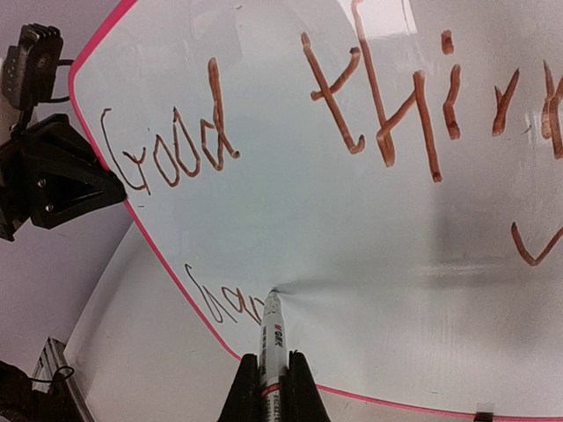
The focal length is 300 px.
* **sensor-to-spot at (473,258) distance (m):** 0.092
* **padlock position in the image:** can't see any padlock
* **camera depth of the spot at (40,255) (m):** 0.477
